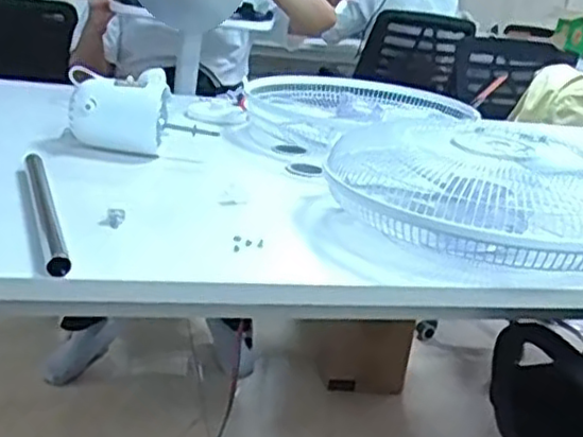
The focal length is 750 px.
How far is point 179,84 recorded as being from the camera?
2.096 meters

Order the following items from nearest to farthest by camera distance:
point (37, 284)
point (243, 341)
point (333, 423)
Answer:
point (37, 284) < point (333, 423) < point (243, 341)

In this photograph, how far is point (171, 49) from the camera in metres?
2.127

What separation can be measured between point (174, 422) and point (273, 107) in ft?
3.356

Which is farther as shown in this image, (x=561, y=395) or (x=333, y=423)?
(x=333, y=423)

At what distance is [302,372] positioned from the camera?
214.7cm

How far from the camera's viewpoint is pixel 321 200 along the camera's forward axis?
1.101 m

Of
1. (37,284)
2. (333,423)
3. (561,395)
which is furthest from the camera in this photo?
(333,423)

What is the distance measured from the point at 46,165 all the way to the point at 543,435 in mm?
904

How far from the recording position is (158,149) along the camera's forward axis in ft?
3.986

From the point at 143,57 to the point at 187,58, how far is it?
0.258 m

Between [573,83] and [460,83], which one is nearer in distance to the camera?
[573,83]

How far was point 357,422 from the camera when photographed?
6.829 feet

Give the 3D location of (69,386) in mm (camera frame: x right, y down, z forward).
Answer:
(-597, 453, 2013)

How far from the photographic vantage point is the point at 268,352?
2219 millimetres

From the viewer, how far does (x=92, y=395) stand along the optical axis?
2007 mm

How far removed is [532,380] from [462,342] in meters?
1.273

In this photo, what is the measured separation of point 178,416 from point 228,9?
1.154 meters

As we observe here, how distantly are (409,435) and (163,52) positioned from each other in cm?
131.1

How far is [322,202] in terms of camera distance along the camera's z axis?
1097 mm

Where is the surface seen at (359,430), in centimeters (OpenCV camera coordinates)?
(18.8, 58.6, 206.3)

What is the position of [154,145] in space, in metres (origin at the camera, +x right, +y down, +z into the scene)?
(-0.221, -0.118, 1.209)

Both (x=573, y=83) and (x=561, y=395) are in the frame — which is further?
(x=573, y=83)
